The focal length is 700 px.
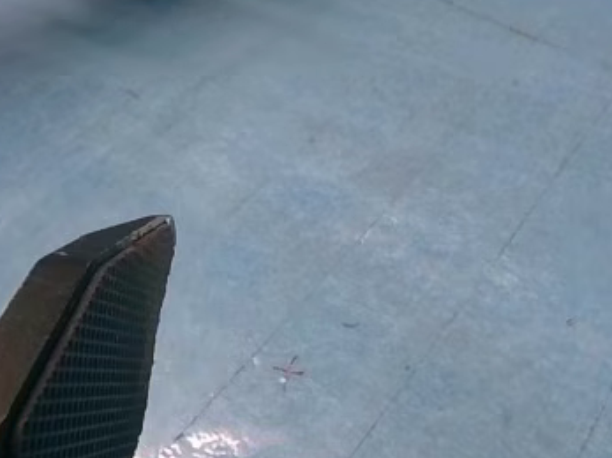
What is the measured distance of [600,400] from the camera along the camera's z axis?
164 millimetres

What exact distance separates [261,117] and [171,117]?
0.03 metres

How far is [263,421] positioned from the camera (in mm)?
172

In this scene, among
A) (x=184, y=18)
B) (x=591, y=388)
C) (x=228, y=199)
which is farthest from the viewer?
(x=184, y=18)

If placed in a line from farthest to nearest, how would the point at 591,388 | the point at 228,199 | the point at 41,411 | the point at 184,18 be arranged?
1. the point at 184,18
2. the point at 228,199
3. the point at 591,388
4. the point at 41,411

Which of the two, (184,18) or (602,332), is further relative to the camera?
(184,18)

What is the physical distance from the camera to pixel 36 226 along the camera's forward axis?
0.22 meters

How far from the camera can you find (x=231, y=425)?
6.78 inches

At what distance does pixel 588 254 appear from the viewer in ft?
0.63

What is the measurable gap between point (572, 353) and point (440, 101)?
106 millimetres

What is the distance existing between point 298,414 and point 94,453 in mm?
100

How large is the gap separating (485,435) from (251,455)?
0.05 meters

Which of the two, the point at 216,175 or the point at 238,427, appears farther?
the point at 216,175

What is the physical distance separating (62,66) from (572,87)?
20.3 centimetres

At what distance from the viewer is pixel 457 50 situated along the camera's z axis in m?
0.27

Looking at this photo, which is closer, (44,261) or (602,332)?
(44,261)

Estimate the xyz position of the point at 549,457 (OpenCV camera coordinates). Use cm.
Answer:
(5.4, 5.0, 15.7)

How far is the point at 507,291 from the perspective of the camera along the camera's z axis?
0.613 ft

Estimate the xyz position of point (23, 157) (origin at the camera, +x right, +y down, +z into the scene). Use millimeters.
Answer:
(-100, -26, 248)

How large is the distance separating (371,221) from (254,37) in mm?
122

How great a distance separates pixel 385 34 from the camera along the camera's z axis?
282 millimetres

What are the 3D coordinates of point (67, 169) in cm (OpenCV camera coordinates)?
(-8.1, -2.0, 24.0)

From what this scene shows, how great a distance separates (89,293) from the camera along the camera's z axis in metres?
0.08
